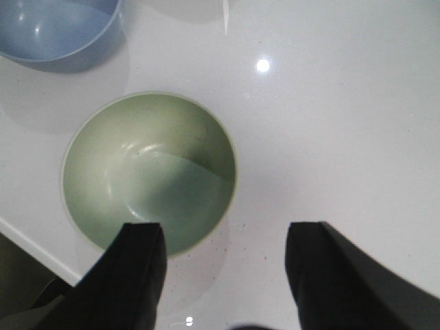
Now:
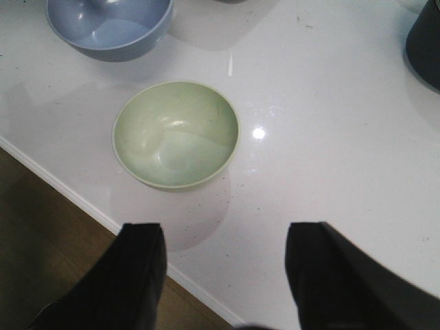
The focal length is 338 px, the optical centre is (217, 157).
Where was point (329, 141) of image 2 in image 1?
[357, 157]
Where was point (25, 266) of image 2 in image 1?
hidden
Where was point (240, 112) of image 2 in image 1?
[238, 117]
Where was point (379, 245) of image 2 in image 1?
hidden
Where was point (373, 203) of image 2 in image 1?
[413, 245]
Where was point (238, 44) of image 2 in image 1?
[234, 10]
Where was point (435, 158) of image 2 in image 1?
out of view
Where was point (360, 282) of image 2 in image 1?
on the gripper
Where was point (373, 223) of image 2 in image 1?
[412, 272]
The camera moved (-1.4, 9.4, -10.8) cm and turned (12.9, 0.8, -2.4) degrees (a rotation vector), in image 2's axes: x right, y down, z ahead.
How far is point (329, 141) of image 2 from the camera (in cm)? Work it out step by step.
Match in image 1: (357, 157)
Lens distortion: small
Corrected for the turn = (357, 157) rotated by (-12.9, -0.8, 2.4) degrees = (354, 240)
Disparity in y = 240 - 141 = 99 px
Pixels from centre = 240 - 157 = 83 px
Depth = (focal length * move down - pixels from centre * move ahead) / disparity = (338 * 9.4 - 83 * (-10.8)) / 99 = (3177.2 - (-896.4)) / 99 = 4073.6 / 99 = 41.1 cm
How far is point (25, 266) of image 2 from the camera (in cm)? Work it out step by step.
Match in image 1: hidden, so can't triangulate
Depth ≈ 106.7 cm
